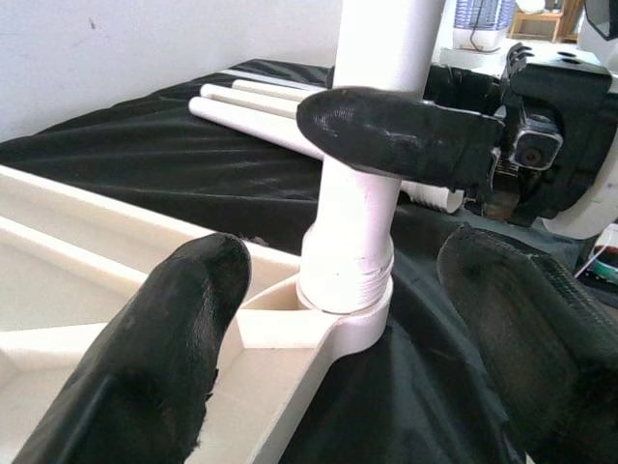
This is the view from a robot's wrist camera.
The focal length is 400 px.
The estimated depth of the spot at (596, 218) from the camera is thirteen centimetres.
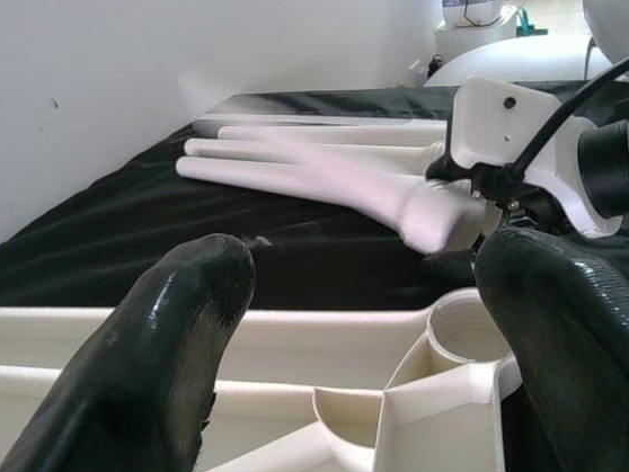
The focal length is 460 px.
The estimated depth of the spot at (386, 248) from the camera is thirty-four centimetres.
